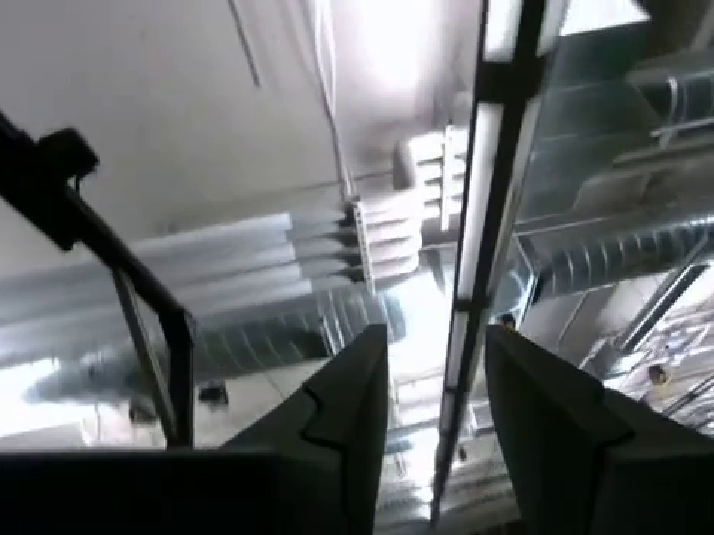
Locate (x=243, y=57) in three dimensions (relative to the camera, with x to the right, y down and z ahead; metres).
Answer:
(-0.133, -0.248, 0.578)

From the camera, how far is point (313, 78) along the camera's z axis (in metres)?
0.61

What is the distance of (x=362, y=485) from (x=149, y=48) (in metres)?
0.60

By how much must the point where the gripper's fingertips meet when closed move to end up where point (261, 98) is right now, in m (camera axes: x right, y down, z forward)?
(-0.141, -0.234, 0.519)

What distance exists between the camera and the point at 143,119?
2.056 ft

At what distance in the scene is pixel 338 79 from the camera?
620 millimetres

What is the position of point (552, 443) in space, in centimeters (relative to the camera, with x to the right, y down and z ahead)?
(2.9, 2.6, 7.0)

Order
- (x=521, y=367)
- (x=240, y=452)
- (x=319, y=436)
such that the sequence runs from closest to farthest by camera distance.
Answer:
(x=240, y=452) → (x=319, y=436) → (x=521, y=367)

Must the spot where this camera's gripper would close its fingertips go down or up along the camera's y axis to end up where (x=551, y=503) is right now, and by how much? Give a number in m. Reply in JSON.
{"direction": "down", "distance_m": 0.018}

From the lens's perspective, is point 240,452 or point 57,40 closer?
point 240,452

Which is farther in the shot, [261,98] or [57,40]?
[261,98]

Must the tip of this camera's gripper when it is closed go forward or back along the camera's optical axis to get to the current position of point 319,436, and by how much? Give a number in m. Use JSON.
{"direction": "back", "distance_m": 0.048}

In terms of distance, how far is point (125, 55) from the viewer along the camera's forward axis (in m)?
0.56

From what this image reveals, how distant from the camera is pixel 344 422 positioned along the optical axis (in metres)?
0.06

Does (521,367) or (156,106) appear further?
(156,106)

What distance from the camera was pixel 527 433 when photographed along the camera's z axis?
0.08m

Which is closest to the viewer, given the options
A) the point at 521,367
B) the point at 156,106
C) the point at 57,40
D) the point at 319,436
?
the point at 319,436

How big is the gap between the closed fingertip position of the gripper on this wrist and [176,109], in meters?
0.61

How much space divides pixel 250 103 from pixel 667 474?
650 millimetres

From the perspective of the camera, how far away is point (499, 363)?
0.09m

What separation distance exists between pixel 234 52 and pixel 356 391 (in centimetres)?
58.7

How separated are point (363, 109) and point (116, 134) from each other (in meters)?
0.32

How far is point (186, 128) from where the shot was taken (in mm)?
646

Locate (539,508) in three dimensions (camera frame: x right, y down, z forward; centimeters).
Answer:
(3.0, 3.9, 7.6)

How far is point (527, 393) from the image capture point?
0.08m

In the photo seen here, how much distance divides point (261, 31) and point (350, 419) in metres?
0.58

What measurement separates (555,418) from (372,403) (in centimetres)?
2.8
